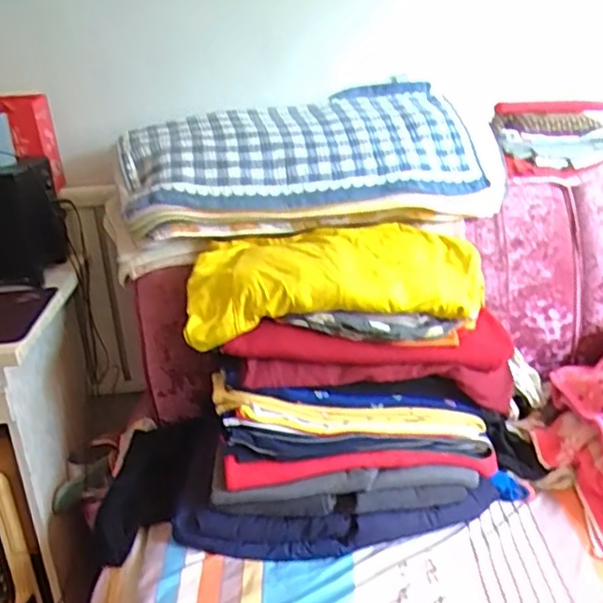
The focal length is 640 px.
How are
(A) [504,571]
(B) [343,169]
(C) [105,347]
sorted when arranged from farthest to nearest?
(C) [105,347]
(B) [343,169]
(A) [504,571]

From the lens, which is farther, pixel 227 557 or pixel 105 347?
pixel 105 347

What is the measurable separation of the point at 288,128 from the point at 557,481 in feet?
2.641

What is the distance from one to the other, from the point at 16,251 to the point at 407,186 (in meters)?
0.735

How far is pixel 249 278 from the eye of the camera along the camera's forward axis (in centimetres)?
97.2

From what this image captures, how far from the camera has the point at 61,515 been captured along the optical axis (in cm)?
115.7

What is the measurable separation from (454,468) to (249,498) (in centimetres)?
32.4

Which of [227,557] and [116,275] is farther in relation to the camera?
[116,275]

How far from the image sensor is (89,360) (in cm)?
136.4

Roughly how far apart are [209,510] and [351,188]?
60.8 cm

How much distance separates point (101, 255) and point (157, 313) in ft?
0.748

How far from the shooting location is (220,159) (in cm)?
117.5

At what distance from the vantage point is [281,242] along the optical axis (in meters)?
1.158

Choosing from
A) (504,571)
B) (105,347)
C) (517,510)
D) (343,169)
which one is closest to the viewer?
(504,571)

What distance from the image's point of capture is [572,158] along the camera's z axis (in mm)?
1290

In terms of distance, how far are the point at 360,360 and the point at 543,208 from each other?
22.19 inches

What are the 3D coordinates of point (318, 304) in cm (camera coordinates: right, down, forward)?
(2.6, 0.5, 96.4)

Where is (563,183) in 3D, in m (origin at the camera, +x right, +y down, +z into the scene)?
(0.529, -0.238, 1.288)

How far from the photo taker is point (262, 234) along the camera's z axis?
1.176 m

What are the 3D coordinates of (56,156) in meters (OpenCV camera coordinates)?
(-0.506, -0.299, 1.317)

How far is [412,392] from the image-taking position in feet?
3.317

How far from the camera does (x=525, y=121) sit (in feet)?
4.486

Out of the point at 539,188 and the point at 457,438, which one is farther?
the point at 539,188
